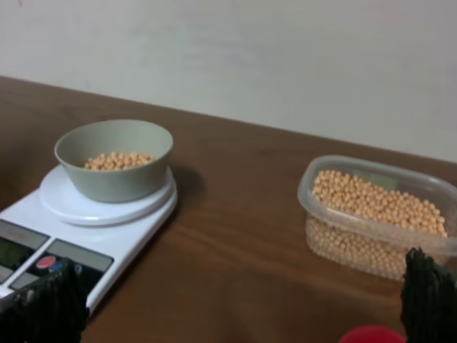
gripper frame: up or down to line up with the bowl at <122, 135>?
Down

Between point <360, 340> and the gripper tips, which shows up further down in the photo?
Point <360, 340>

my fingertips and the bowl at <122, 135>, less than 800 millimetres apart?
Yes

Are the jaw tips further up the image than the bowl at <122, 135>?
No

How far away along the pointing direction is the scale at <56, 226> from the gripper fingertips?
204 millimetres

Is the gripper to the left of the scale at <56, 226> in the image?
No

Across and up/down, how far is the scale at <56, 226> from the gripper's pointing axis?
Left 187 millimetres and down 111 millimetres

